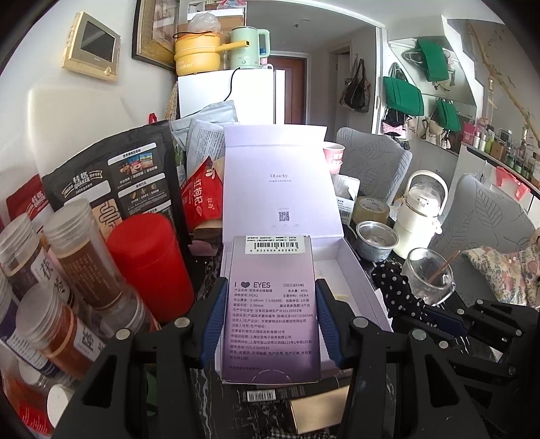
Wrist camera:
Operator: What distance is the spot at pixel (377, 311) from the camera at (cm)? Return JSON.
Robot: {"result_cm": 24.9}
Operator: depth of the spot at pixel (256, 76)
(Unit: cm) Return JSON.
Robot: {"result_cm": 77.6}
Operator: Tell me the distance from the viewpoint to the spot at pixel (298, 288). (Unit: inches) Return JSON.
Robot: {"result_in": 4.4}
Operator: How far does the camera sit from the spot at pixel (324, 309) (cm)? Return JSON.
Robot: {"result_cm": 9.3}
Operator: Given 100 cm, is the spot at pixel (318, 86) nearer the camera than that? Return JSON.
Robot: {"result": false}
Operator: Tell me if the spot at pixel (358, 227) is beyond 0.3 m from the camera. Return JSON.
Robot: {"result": true}
